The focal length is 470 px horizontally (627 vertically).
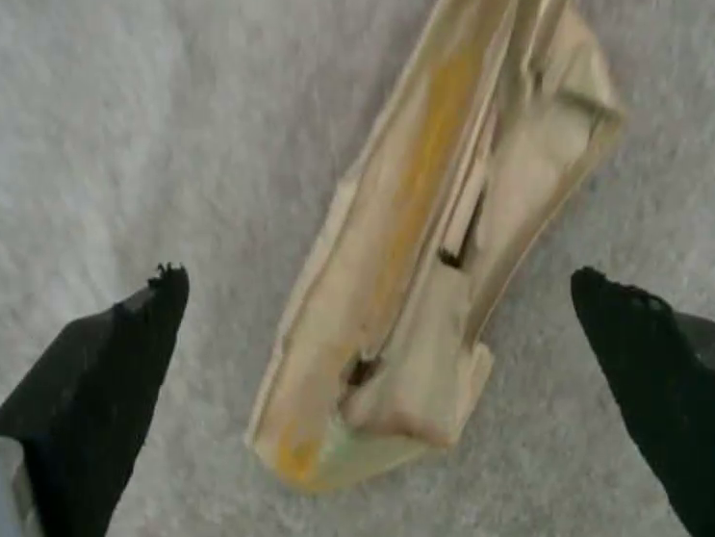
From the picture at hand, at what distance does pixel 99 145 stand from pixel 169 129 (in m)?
0.04

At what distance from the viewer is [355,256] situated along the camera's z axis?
0.600 ft

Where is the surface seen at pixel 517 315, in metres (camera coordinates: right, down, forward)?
(0.070, 0.015, 0.207)

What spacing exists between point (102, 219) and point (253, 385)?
99mm

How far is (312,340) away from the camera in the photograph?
18.6cm

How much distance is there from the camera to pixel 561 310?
20.4 cm

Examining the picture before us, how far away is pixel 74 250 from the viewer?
0.23 m

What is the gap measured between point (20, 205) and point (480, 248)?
229 millimetres

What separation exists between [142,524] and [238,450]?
59 millimetres

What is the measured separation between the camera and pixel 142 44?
0.23 m

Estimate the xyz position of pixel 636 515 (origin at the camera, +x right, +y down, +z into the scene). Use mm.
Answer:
(119, 80, 201)

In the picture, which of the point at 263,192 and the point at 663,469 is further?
the point at 263,192

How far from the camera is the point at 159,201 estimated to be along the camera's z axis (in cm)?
22.7

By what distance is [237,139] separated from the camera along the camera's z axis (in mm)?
222

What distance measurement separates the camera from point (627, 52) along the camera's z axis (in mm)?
202

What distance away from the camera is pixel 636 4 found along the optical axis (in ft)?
0.66

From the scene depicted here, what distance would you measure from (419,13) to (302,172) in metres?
0.07

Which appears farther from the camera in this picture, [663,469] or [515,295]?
[515,295]

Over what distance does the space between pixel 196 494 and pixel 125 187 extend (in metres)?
0.12

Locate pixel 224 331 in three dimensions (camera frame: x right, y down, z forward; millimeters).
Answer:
(-64, 23, 223)

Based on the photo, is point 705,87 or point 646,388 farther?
point 705,87
